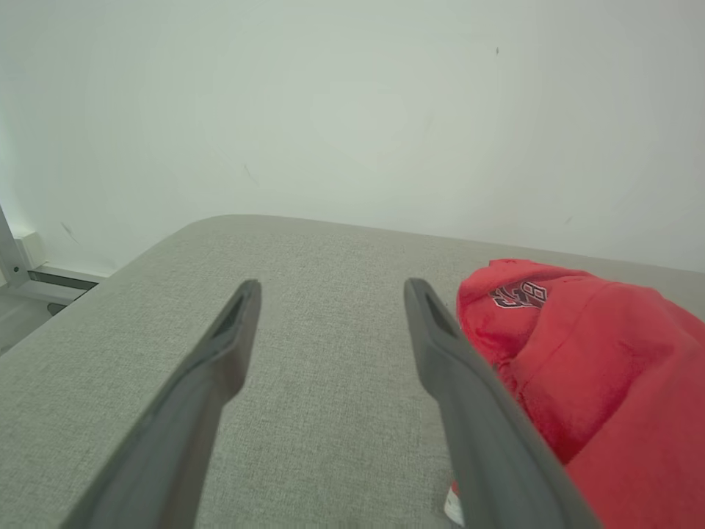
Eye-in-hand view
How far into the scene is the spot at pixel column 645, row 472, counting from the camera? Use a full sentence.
The camera sees the spot at pixel column 645, row 472 at a depth of 16.3 cm.

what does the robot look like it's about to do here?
probably pick up or fold clothing

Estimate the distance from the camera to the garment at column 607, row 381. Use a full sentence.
Along the camera's viewing axis, the garment at column 607, row 381 is 19.1 cm out.

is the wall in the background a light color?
yes, it's whitish

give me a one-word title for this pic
laundry

